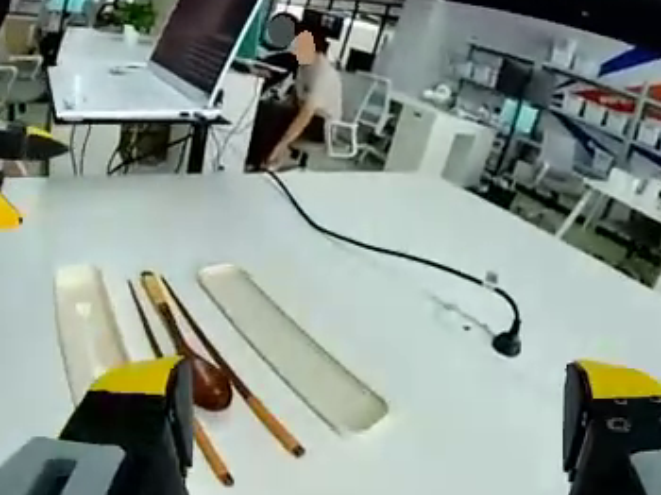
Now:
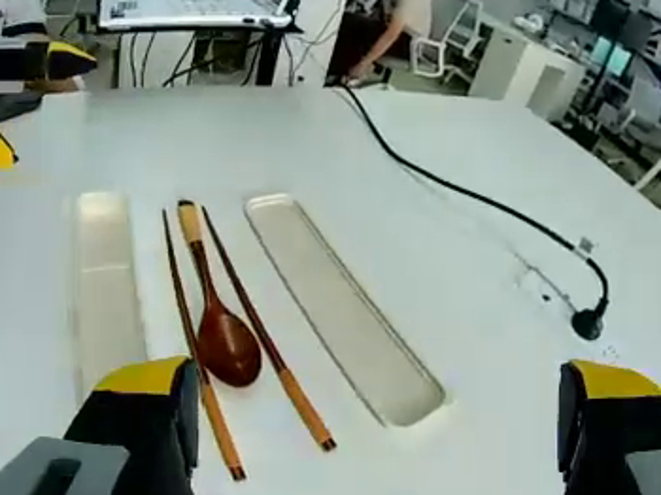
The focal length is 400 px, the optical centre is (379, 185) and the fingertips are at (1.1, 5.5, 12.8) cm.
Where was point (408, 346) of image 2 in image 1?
[351, 372]
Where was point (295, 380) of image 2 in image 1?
[261, 403]
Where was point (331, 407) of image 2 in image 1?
[294, 422]
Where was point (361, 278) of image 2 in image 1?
[304, 324]
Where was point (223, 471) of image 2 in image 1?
[211, 478]
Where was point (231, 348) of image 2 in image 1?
[206, 381]
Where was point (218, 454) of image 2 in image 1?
[204, 464]
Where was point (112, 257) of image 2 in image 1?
[90, 320]
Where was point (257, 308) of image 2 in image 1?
[220, 352]
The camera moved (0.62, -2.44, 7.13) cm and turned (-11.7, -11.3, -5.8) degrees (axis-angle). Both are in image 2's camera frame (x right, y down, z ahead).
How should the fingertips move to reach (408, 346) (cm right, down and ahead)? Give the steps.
In image 1: (351, 372)
Lens distortion: too large to triangulate
Depth by eye: about 27.8 cm
Right of the camera: about 2.2 cm
Down from the camera: about 12.0 cm
Offset = (right, down, depth) - fingertips = (2.2, 12.0, 27.8) - (1.1, 5.5, 12.8) = (1.1, 6.5, 15.0) cm
Would closing now pinch that exact spot? no
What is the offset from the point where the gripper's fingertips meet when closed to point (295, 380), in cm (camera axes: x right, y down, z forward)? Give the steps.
In image 1: (261, 403)
Lens distortion: too large to triangulate
Depth by eye: about 22.9 cm
Right of the camera: about -5.4 cm
Down from the camera: about 12.5 cm
Offset = (right, down, depth) - fingertips = (-5.4, 12.5, 22.9) - (1.1, 5.5, 12.8) = (-6.5, 7.0, 10.1) cm
Would closing now pinch that exact spot? no
